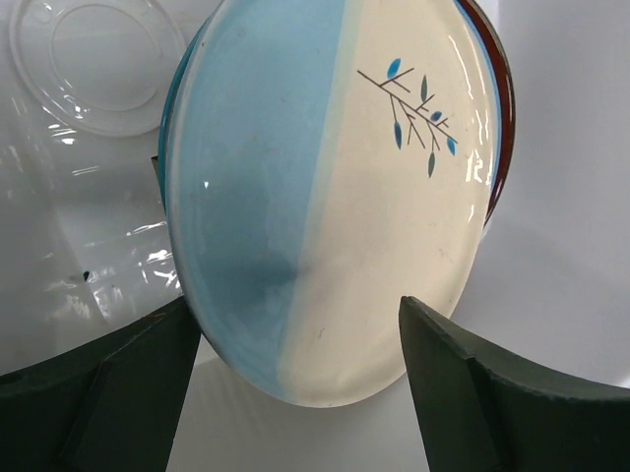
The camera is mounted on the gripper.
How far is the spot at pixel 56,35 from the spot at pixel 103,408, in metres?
Approximately 0.165 metres.
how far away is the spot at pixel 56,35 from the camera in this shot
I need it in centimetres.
16.4 centimetres.
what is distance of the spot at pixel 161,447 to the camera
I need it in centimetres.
Looks like 10.9 centimetres.
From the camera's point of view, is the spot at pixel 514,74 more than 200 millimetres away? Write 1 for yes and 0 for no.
1
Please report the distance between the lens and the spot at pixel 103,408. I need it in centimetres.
About 7.9 centimetres.
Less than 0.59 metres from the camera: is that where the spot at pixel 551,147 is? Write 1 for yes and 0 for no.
1
